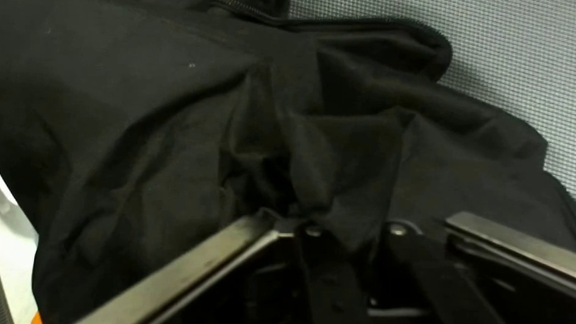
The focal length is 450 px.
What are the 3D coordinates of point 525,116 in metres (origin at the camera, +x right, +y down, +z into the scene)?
(0.138, -0.027, 0.274)

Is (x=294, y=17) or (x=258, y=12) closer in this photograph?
(x=258, y=12)

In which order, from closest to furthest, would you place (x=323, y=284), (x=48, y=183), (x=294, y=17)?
(x=323, y=284) < (x=48, y=183) < (x=294, y=17)

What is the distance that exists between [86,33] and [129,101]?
48 millimetres

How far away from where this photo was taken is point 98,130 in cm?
22.9

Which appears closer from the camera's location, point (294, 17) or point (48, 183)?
point (48, 183)

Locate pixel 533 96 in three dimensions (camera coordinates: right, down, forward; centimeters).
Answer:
(14.3, -3.8, 27.5)

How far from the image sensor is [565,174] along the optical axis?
26.9cm

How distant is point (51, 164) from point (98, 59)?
68mm

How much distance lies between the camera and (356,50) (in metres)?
0.257

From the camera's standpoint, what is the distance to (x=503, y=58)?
0.278m

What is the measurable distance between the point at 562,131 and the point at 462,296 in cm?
22.1

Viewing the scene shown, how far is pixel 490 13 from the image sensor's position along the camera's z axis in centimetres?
28.1

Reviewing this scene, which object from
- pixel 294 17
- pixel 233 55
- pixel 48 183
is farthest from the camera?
pixel 294 17

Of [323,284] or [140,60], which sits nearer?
[323,284]

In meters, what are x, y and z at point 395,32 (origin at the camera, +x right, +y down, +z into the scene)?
(0.060, -0.073, 0.257)

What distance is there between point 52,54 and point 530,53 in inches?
10.78

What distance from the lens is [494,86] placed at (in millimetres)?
277

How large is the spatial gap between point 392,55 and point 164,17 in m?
0.128

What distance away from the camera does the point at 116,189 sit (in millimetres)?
226

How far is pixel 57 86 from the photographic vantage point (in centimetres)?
23.4

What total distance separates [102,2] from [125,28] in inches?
0.82

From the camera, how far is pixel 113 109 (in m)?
0.227
